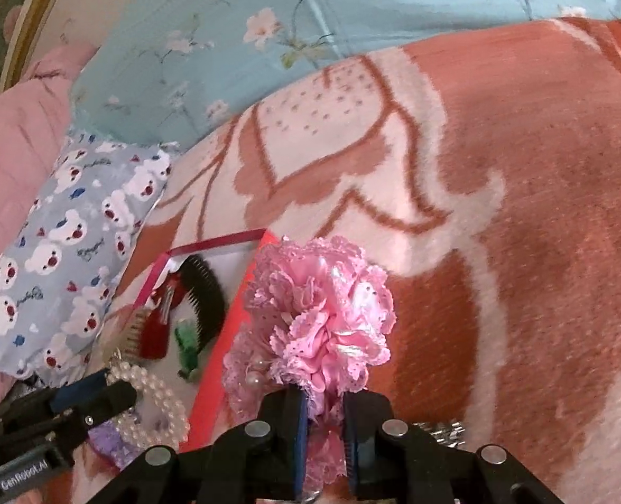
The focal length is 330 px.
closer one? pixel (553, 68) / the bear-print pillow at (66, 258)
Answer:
Pixel (553, 68) is the nearer one.
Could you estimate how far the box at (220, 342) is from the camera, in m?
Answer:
Roughly 0.254 m from the viewpoint.
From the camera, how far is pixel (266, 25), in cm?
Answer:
Estimated at 38.6 cm.
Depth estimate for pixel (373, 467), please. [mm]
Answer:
The camera is 62 mm from pixel (373, 467).
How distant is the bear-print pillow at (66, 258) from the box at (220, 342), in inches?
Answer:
My estimate is 15.6 in.
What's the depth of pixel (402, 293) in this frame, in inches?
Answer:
Somewhere near 9.5 in.
